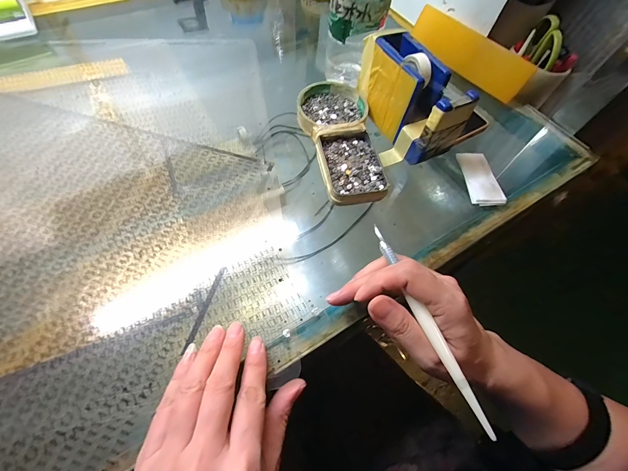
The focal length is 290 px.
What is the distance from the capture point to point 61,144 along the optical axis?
31.3 centimetres

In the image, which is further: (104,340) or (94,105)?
(94,105)

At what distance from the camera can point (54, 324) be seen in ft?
0.732

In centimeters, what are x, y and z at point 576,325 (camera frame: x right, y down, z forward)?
(125.9, 43.2, 139.3)

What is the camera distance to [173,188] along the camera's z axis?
29.4 centimetres

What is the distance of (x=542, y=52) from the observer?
0.404 m

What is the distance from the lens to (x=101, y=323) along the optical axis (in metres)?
0.224

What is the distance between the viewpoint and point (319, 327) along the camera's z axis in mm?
240

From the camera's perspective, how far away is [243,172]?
0.310 meters

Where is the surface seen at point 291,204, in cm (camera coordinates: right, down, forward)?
(-3.8, -5.3, 49.6)

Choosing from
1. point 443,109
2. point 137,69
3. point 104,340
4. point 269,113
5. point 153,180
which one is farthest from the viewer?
point 269,113

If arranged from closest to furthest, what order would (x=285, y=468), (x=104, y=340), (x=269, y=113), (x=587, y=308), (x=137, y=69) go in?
(x=104, y=340) < (x=285, y=468) < (x=137, y=69) < (x=269, y=113) < (x=587, y=308)

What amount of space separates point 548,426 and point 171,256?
1.150 feet

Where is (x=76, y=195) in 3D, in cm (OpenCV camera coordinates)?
(-23.0, -3.9, 28.2)

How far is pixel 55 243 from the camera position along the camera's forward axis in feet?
0.841

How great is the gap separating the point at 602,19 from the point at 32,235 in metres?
0.702

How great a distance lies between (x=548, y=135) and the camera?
39.5 centimetres

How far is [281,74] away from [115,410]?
2.376ft

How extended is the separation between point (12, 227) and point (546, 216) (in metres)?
1.999

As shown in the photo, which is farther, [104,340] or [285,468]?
[285,468]

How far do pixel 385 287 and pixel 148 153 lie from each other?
0.284 meters

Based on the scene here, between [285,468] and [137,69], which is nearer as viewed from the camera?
[285,468]

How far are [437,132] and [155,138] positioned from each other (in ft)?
0.987
